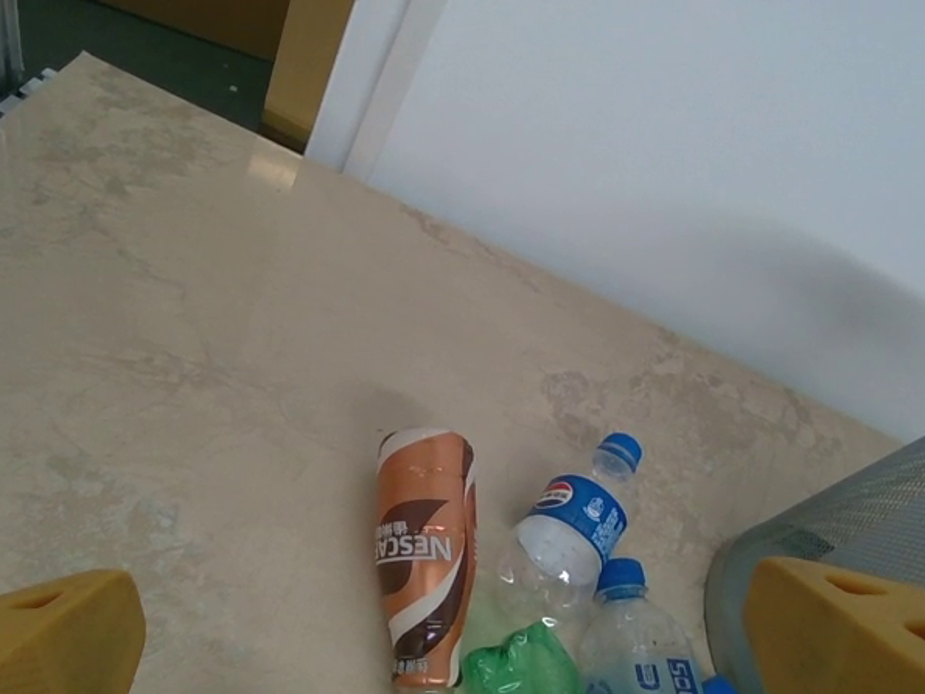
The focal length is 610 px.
Could you tell me the side and height adjustment to line the gripper up with the green bottle near (523,680)?
Answer:
4 cm right, then 20 cm down.
Looking down the gripper's axis, how far ahead of the tips is the orange-brown labelled bottle near (426,528)?
Answer:
19 cm.
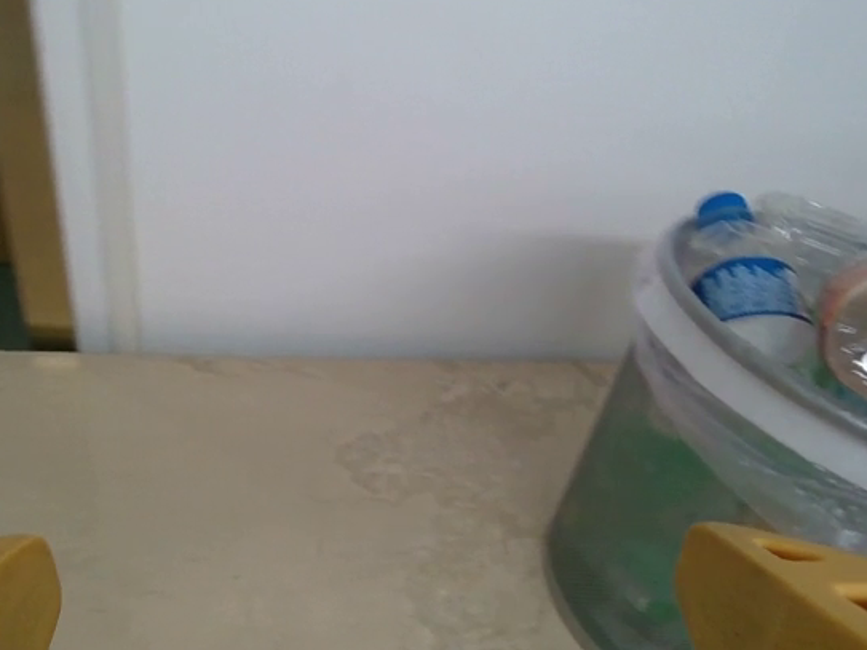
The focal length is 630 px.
Looking down the gripper's axis, how far ahead of the tips is the bin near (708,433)?
Answer:
19 cm.
